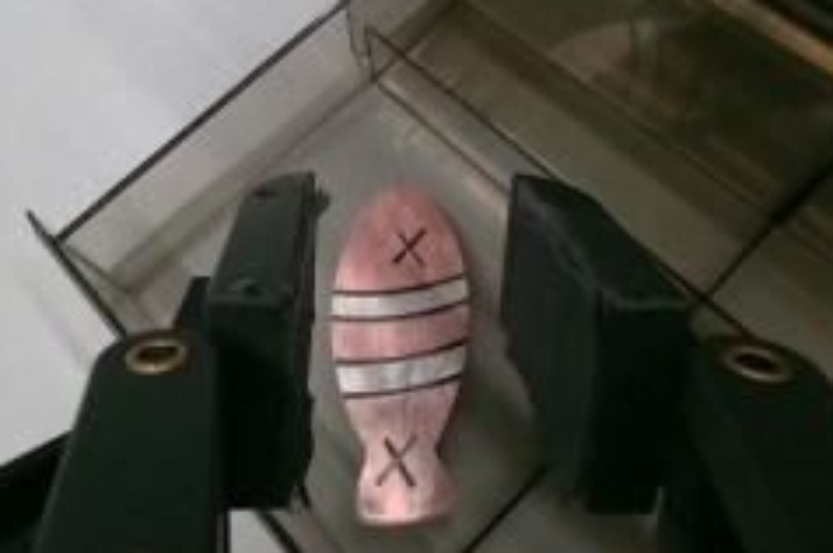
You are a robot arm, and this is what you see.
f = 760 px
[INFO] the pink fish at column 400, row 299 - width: 0.8 inches
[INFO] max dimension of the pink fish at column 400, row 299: 2.1 inches
